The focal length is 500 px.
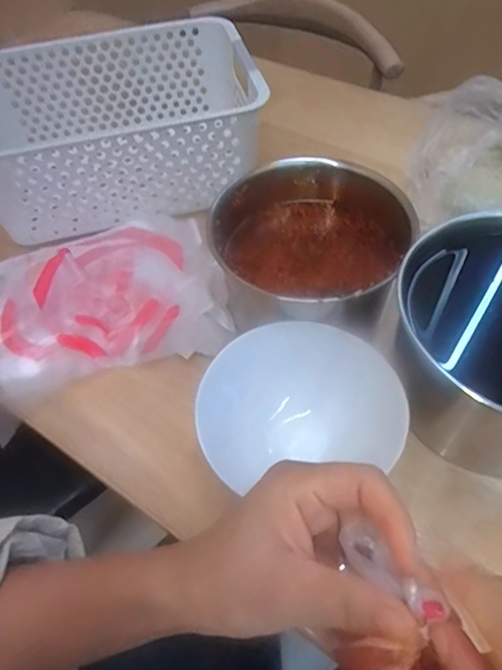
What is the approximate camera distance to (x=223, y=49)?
587 millimetres

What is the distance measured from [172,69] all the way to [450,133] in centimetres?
33.6

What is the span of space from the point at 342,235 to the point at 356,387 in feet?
0.453

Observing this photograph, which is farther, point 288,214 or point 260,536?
point 288,214

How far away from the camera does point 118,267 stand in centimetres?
48.4

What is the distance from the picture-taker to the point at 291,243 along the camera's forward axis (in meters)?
0.427

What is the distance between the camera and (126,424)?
40.9 centimetres

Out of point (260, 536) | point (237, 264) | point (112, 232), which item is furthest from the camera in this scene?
point (112, 232)

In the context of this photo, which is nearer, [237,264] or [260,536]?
[260,536]

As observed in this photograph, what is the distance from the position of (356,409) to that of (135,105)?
0.474 metres

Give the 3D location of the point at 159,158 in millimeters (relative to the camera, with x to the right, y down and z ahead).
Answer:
(-88, -170, 476)

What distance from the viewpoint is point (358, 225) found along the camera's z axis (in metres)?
0.435

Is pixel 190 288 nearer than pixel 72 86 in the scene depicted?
Yes

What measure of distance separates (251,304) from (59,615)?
0.260 metres

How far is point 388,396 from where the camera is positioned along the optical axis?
0.368 metres

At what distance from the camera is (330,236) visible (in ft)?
1.409

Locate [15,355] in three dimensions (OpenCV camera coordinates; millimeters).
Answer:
(-202, 18, 429)

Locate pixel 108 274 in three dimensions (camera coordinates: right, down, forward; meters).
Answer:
(-0.138, -0.059, 0.481)

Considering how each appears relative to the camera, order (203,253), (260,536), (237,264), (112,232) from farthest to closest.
(112,232), (203,253), (237,264), (260,536)

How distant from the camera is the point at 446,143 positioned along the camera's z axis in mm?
567

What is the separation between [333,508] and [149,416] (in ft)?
0.745

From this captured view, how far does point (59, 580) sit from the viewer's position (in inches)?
10.40

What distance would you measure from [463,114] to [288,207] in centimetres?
26.7
